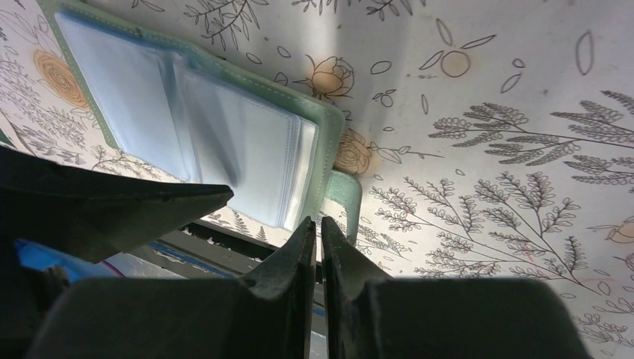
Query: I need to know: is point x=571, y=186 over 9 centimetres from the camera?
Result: yes
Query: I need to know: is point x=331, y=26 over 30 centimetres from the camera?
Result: no
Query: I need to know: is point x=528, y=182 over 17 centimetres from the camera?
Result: no
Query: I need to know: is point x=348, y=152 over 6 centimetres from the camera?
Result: yes
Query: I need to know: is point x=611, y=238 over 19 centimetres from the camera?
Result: no
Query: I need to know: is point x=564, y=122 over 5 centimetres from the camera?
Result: yes
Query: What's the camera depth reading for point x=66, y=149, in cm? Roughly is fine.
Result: ~28 centimetres
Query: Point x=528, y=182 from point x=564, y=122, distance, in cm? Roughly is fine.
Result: ~3 centimetres
